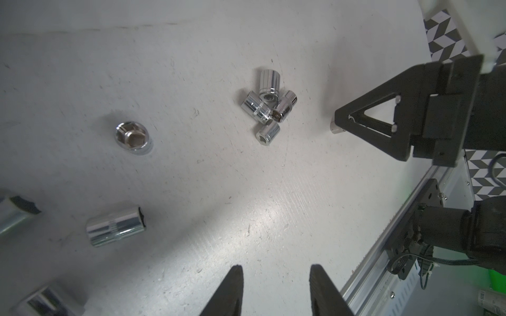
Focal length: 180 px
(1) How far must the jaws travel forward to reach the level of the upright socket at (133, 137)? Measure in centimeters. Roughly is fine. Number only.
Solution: 4
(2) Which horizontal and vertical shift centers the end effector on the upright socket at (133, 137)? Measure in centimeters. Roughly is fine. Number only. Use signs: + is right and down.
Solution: (-7, -6)
